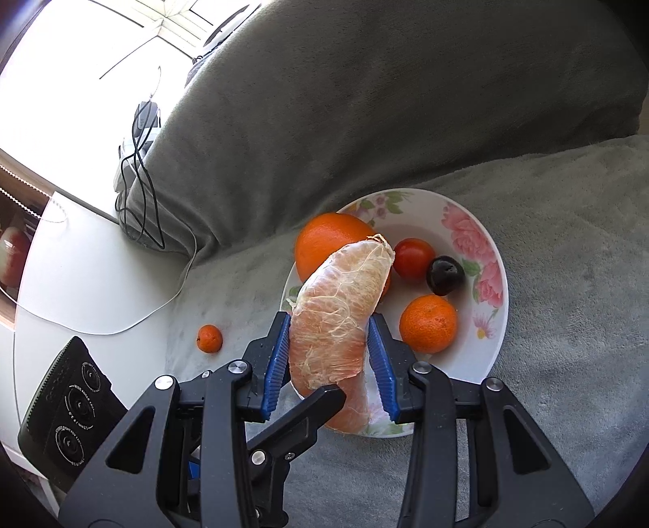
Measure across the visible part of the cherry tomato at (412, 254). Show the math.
True span ~ 2.9 cm
Edge pixels: (402, 278), (420, 239)
Span in pixels = sqrt((420 - 402)**2 + (278 - 239)**2) = 43 px
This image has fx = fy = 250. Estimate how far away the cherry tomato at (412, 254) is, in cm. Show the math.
Depth = focal length * true span / span in pixels = 250 * 2.9 / 43 = 16.9 cm
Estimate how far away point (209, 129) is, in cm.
19.6
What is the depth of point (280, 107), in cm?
17.5
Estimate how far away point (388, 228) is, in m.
0.196
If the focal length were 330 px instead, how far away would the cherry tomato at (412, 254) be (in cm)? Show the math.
Depth = focal length * true span / span in pixels = 330 * 2.9 / 43 = 22.3 cm
